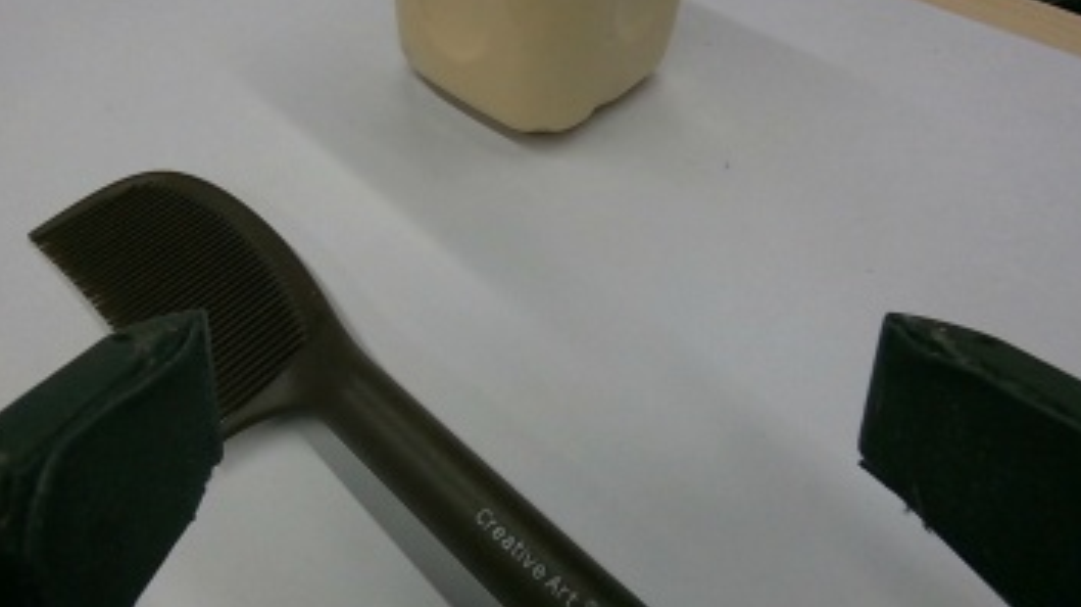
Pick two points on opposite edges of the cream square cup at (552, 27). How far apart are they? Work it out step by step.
Physical span ≈ 9.5 cm
Edges: (399, 27), (672, 27)
Apparent span = 672 − 399 = 273 px
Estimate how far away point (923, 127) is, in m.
0.240
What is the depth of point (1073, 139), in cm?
23.6
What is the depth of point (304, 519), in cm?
15.1
